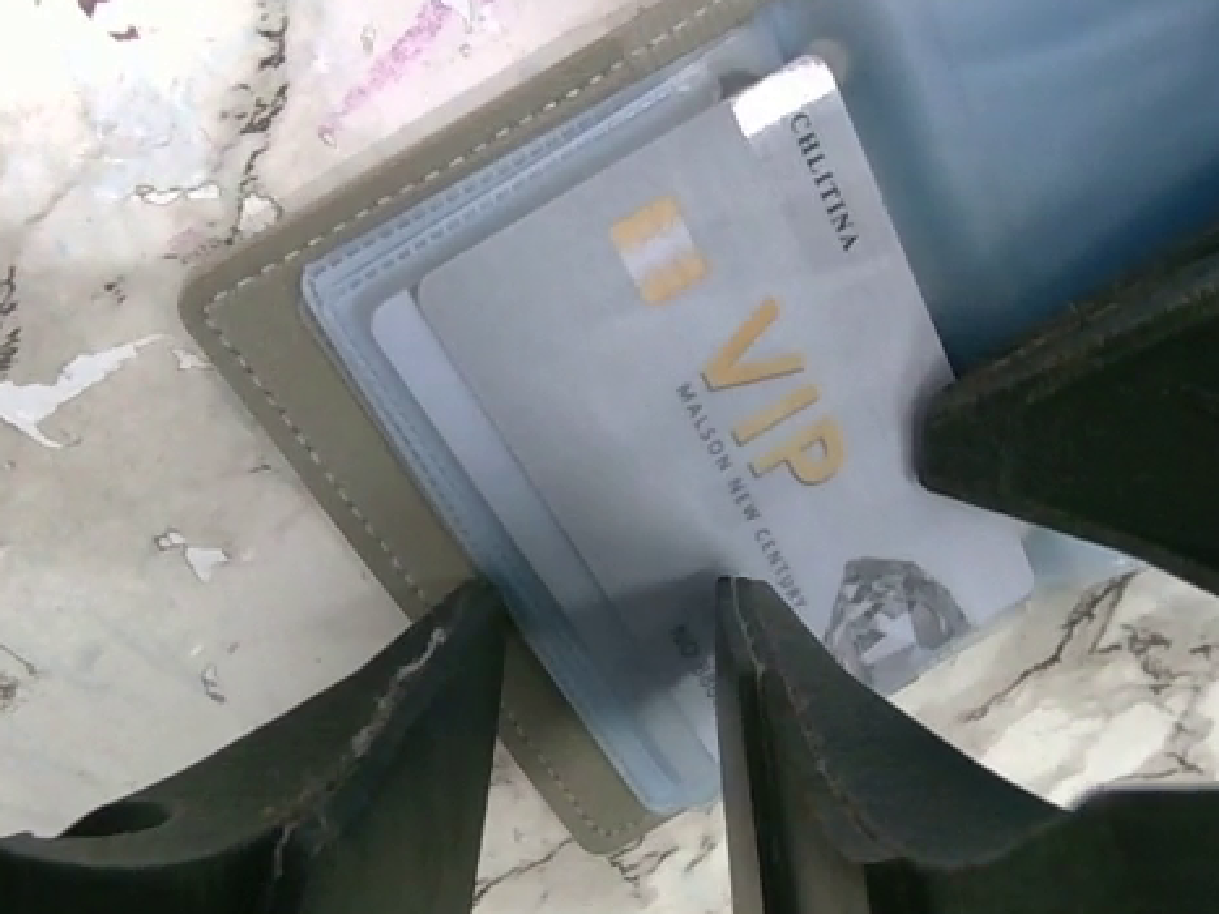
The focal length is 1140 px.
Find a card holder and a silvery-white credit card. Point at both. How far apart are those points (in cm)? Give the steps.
Card holder: at (1113, 1), depth ≈ 13.0 cm
Silvery-white credit card: at (698, 393), depth ≈ 14.1 cm
Difference across the image ≈ 6.6 cm
Depth difference = 14.1 − 13.0 = 1.1 cm
Distance = √(difference across the image² + depth difference²) = √(6.6² + 1.1²) = 6.7 cm
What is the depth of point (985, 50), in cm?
13.0
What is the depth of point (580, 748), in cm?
16.6
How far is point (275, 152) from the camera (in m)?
0.126
